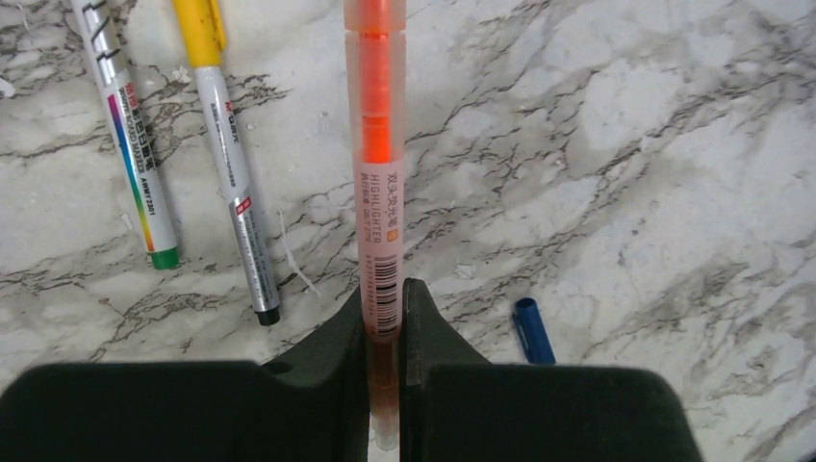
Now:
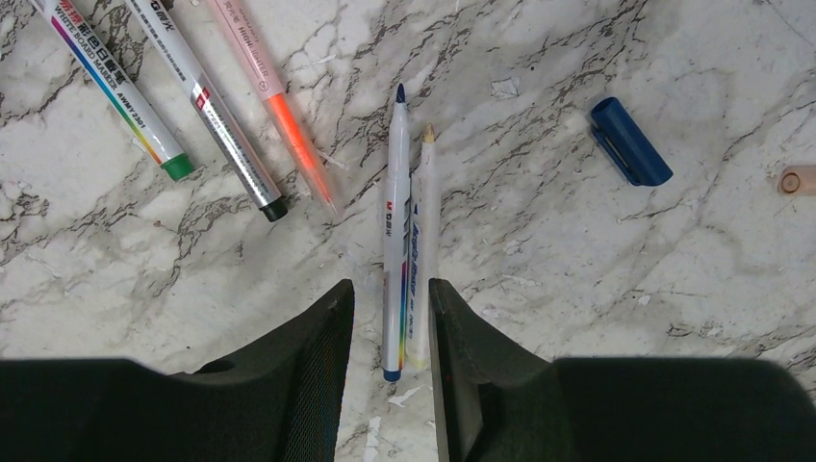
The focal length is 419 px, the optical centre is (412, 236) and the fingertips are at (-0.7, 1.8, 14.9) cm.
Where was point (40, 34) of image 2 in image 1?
[77, 94]
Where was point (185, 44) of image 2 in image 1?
[242, 157]
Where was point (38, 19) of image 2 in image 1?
[84, 82]
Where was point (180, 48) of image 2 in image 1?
[238, 160]
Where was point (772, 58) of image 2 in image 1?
[620, 298]
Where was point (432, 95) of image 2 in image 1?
[413, 260]
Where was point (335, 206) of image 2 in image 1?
[300, 327]
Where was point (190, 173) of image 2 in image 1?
[175, 265]
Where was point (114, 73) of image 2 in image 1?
[147, 159]
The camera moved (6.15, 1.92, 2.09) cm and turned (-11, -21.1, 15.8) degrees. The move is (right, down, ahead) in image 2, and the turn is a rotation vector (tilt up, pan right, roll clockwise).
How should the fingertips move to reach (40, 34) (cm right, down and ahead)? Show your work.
In image 1: (77, 94)
Lens distortion: small
With the camera's turn undone = (77, 94) rotated by (11, 21.1, -15.8) degrees = (237, 104)
Parallax in x = 237 - 40 = 197 px
Pixels from centre = 237 - 412 = -175 px
Depth = (focal length * move right - pixels from centre * move ahead) / parallax = (419 * 6.15 - (-175) * 2.09) / 197 = (2576.85 - (-365.75)) / 197 = 2942.6 / 197 = 14.9 cm
Right of the camera = (x - centre x) * depth / focal length = (40 - 412) * 14.9 / 419 = -13.2 cm
Down from the camera = (y - centre y) * depth / focal length = (34 - 236) * 14.9 / 419 = -7.2 cm
From the fingertips = (right, down, depth) - fingertips = (-13.2, -7.2, 14.9) - (-0.7, 1.8, 14.9) = (-12.5, -9.0, 0.0) cm
Would closing now pinch that exact spot? no
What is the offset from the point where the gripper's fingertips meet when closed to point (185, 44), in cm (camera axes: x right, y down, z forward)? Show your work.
In image 1: (242, 157)
Lens distortion: small
With the camera's turn undone = (242, 157) rotated by (11, 21.1, -15.8) degrees = (375, 108)
Parallax in x = 375 - 185 = 190 px
Pixels from centre = 375 - 412 = -37 px
Depth = (focal length * move right - pixels from centre * move ahead) / parallax = (419 * 6.15 - (-37) * 2.09) / 190 = (2576.85 - (-77.33)) / 190 = 2654.18 / 190 = 14.0 cm
Right of the camera = (x - centre x) * depth / focal length = (185 - 412) * 14.0 / 419 = -7.6 cm
Down from the camera = (y - centre y) * depth / focal length = (44 - 236) * 14.0 / 419 = -6.4 cm
From the fingertips = (right, down, depth) - fingertips = (-7.6, -6.4, 14.0) - (-0.7, 1.8, 14.9) = (-6.9, -8.2, -0.9) cm
Would closing now pinch that exact spot? no
